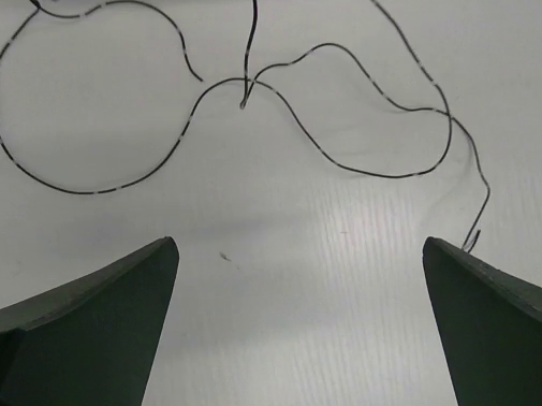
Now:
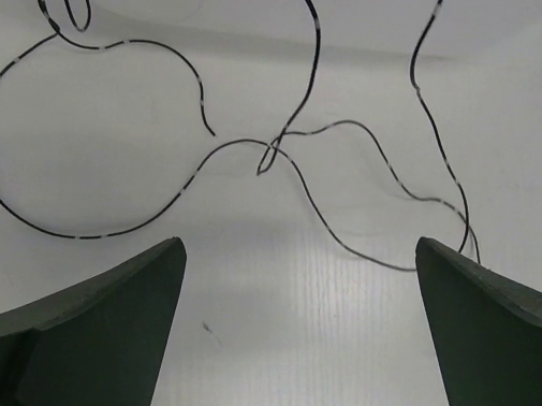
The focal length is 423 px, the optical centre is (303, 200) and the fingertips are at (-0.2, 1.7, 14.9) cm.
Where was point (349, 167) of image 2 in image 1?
[334, 89]
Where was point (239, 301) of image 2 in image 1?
[250, 229]
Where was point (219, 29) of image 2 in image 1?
out of view
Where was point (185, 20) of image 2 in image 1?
out of view
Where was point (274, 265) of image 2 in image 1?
[277, 192]
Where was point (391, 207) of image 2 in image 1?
[381, 122]
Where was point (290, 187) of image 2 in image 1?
[280, 117]
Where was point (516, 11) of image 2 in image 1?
out of view
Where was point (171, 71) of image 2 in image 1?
[150, 26]
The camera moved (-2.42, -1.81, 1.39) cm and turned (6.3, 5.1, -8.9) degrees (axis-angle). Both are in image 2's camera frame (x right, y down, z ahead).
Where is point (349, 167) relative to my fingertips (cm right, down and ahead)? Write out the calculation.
Match in image 1: (334, 89)
Lens distortion: small
With the camera's turn undone = (334, 89) rotated by (-6.3, -5.1, 8.9) degrees = (309, 141)
Disparity in x = 309 − 349 = -40 px
Pixels from centre = 309 − 303 = 6 px
Depth = (focal length × move right − pixels from centre × move ahead) / disparity = (423 × (-2.42) − 6 × 1.39) / (-40) = (-1023.66 − 8.34) / (-40) = -1032 / (-40) = 25.8 cm
Right of the camera = (x − centre x) × depth / focal length = (349 − 303) × 25.8 / 423 = 2.8 cm
Down from the camera = (y − centre y) × depth / focal length = (167 − 200) × 25.8 / 423 = -2.0 cm
From the fingertips = (right, down, depth) − fingertips = (2.8, -2.0, 25.8) − (-0.2, 1.7, 14.9) = (3.0, -3.7, 10.9) cm
Between the fingers? no
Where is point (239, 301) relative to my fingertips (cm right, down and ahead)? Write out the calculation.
Match in image 1: (250, 229)
Lens distortion: small
With the camera's turn undone = (250, 229) rotated by (-6.3, -5.1, 8.9) degrees = (203, 265)
Disparity in x = 203 − 239 = -36 px
Pixels from centre = 203 − 303 = -100 px
Depth = (focal length × move right − pixels from centre × move ahead) / disparity = (423 × (-2.42) − (-100) × 1.39) / (-36) = (-1023.66 − (-139)) / (-36) = -884.66 / (-36) = 24.6 cm
Right of the camera = (x − centre x) × depth / focal length = (239 − 303) × 24.6 / 423 = -3.7 cm
Down from the camera = (y − centre y) × depth / focal length = (301 − 200) × 24.6 / 423 = 5.9 cm
From the fingertips = (right, down, depth) − fingertips = (-3.7, 5.9, 24.6) − (-0.2, 1.7, 14.9) = (-3.5, 4.2, 9.7) cm
Between the fingers? no
